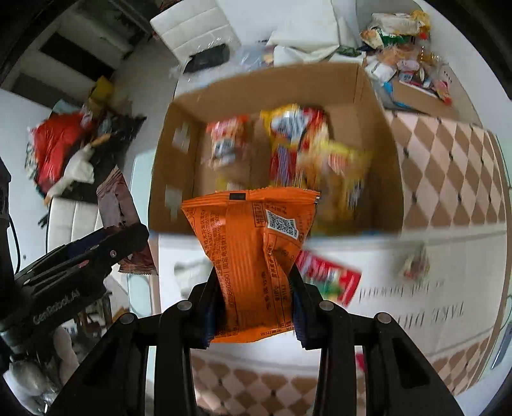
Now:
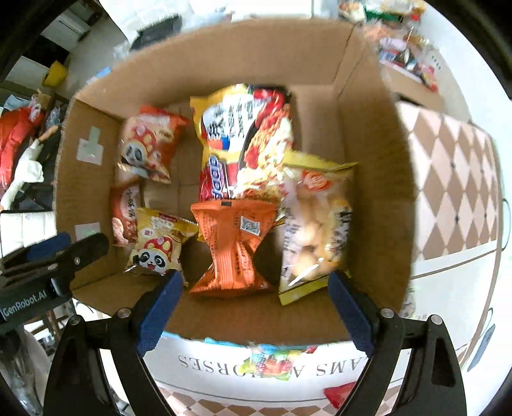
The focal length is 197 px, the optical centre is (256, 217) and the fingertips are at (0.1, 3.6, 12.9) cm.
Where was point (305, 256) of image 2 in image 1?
[330, 208]
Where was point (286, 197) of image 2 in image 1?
[323, 169]
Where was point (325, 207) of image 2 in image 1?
[343, 178]
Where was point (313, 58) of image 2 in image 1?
[336, 87]
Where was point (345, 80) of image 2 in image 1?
[359, 101]
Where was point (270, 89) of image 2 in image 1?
[313, 107]
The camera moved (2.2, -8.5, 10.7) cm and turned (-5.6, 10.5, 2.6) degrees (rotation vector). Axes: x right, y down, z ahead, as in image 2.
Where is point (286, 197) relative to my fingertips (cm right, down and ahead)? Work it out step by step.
Match in image 1: (323, 169)
Lens distortion: too large to triangulate
Depth by eye: about 17.0 cm
Right of the camera = (x - centre x) * depth / focal length = (286 - 256) * 17.0 / 197 = 2.6 cm
Down from the camera = (y - centre y) * depth / focal length = (197 - 217) * 17.0 / 197 = -1.7 cm
Offset = (right, down, depth) - fingertips = (2.6, -1.7, 17.0) - (0.1, 3.6, 12.9) = (2.5, -5.3, 4.1) cm
Between the fingers? no
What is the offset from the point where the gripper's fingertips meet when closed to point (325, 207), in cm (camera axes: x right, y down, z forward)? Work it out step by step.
Match in image 1: (343, 178)
Lens distortion: too large to triangulate
Depth by eye: about 16.5 cm
Right of the camera: about 6.0 cm
Down from the camera: about -0.9 cm
Offset = (right, down, depth) - fingertips = (6.0, -0.9, 16.5) - (0.1, 3.6, 12.9) = (5.9, -4.5, 3.6) cm
Between the fingers? no
